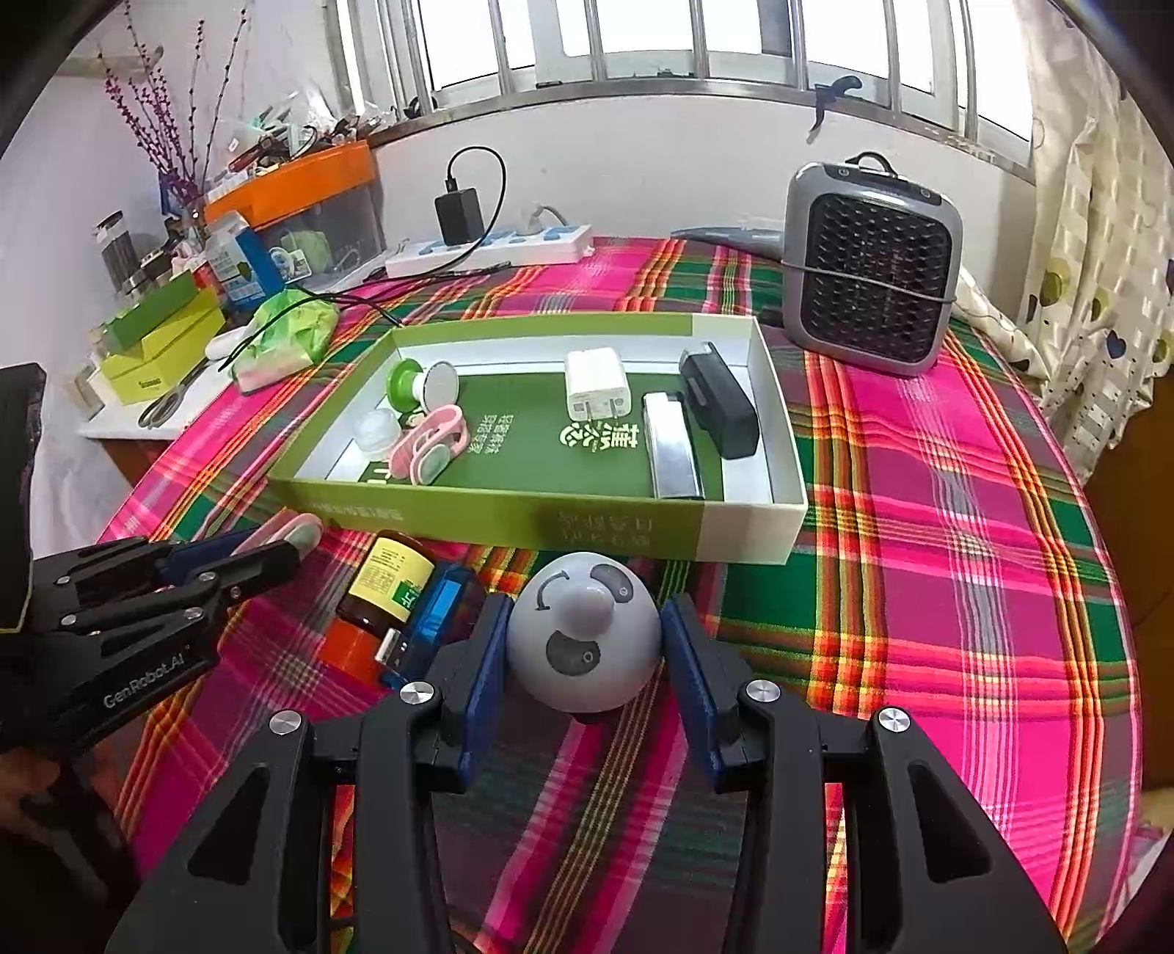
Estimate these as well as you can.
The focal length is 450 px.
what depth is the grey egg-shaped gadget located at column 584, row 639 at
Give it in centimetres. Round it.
10 cm.
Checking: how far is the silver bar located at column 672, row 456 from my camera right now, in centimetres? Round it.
20 cm.
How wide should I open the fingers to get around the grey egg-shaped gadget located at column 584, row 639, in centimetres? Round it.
4 cm.
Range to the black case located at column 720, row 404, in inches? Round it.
8 in.
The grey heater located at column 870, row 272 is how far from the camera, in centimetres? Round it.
20 cm.
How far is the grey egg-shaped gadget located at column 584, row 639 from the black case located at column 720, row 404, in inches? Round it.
5 in.
